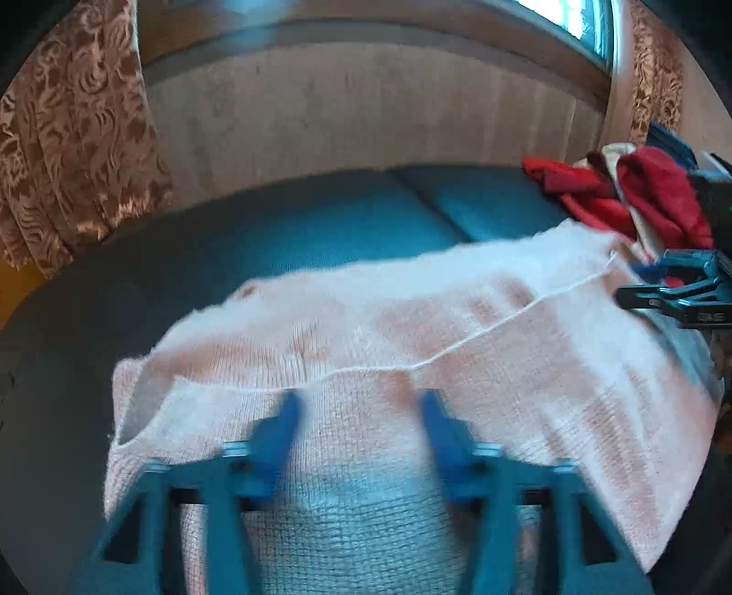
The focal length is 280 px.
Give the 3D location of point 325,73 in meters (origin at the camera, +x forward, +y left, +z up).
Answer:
(0.398, 0.070, 0.463)

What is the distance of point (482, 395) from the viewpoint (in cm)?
12.5

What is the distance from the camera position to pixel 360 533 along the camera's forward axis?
0.081 meters

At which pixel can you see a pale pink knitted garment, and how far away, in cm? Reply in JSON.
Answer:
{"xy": [412, 348], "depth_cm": 14.5}

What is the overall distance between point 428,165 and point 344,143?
229mm

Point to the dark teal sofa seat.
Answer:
[320, 229]

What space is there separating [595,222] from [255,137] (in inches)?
24.03

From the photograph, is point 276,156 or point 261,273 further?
point 276,156

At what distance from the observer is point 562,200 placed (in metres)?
0.333

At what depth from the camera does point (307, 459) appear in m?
0.102

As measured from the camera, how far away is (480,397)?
4.91 inches

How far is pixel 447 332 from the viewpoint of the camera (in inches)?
5.91

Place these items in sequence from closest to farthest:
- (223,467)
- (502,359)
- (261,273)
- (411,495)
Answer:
1. (223,467)
2. (411,495)
3. (502,359)
4. (261,273)

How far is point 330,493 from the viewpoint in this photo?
0.304 ft

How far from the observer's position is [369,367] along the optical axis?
0.138 meters

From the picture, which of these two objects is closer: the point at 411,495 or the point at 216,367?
the point at 411,495

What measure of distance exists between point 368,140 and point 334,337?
53.2cm

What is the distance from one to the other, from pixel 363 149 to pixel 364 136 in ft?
0.107

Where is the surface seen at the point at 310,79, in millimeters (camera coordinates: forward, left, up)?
(400, 99, 450)
